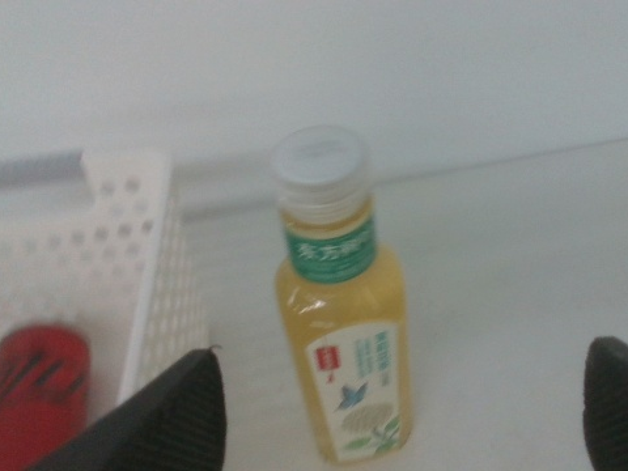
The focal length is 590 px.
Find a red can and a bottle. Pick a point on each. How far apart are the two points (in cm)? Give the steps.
Red can: pixel (32, 418), depth ≈ 31.6 cm
Bottle: pixel (339, 287), depth ≈ 26.5 cm
Difference across the image ≈ 18.3 cm
Depth difference = 31.6 − 26.5 = 5.1 cm
Total distance = √(difference across the image² + depth difference²) = √(18.3² + 5.1²) = 19.0 cm
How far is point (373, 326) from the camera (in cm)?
27.5
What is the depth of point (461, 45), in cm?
46.5
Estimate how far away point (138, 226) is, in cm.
36.8
